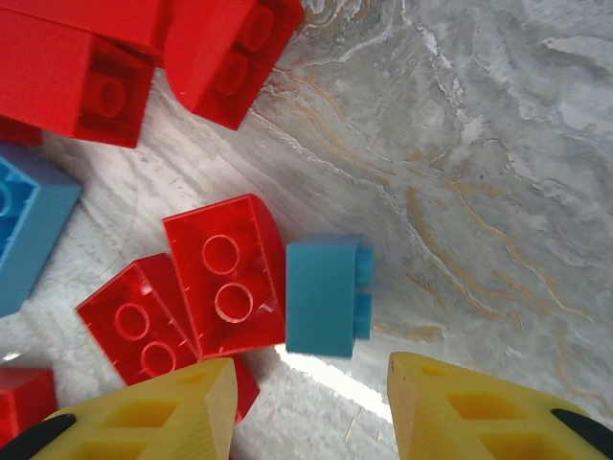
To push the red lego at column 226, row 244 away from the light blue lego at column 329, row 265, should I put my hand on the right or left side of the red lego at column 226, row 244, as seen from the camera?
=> Right.
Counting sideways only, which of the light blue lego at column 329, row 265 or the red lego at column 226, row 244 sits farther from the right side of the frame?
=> The red lego.
